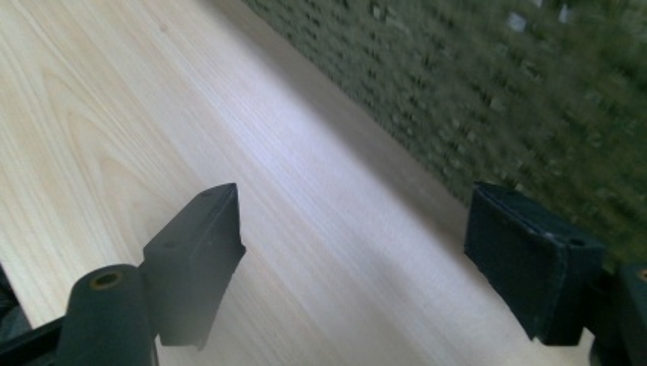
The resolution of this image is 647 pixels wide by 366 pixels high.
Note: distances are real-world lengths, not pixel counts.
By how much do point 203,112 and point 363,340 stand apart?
0.518 feet

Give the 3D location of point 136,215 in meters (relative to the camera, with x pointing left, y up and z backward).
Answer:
(0.103, -0.018, -0.182)

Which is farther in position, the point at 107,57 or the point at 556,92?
the point at 107,57

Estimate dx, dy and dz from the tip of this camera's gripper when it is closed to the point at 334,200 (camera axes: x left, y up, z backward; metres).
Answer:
(0.002, -0.003, -0.070)

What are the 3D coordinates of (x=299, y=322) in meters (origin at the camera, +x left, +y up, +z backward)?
(0.011, -0.069, -0.163)

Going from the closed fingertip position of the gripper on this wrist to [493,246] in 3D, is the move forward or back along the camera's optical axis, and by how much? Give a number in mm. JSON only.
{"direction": "back", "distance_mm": 27}

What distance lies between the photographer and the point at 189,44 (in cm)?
22.2

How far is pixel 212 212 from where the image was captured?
0.268 ft

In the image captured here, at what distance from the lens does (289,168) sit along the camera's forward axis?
18.9 cm

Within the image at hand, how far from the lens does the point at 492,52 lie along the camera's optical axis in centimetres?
11.2

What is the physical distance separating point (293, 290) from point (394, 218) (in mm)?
65

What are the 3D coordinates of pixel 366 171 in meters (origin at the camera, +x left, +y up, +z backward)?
(-0.025, 0.006, -0.187)

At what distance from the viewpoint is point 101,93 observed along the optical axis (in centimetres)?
21.1

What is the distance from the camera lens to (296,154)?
192 mm

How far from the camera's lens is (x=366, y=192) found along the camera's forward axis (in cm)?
18.3

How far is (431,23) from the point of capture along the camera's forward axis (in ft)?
0.404

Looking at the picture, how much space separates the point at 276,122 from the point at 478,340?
0.157 meters

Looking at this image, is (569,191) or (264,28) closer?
(569,191)

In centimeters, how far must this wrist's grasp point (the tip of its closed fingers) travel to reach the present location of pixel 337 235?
6.7

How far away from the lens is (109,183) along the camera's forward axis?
188 millimetres

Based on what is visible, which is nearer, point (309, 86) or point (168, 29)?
point (309, 86)

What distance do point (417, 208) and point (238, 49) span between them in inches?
6.03

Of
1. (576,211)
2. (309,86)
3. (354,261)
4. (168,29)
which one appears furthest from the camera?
(168,29)

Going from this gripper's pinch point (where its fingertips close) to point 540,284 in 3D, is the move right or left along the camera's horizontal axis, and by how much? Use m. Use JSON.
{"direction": "right", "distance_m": 0.037}

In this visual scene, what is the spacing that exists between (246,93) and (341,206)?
9.3 cm

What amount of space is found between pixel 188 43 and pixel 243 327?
18.3cm

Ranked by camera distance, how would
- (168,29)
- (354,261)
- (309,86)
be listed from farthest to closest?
1. (168,29)
2. (309,86)
3. (354,261)
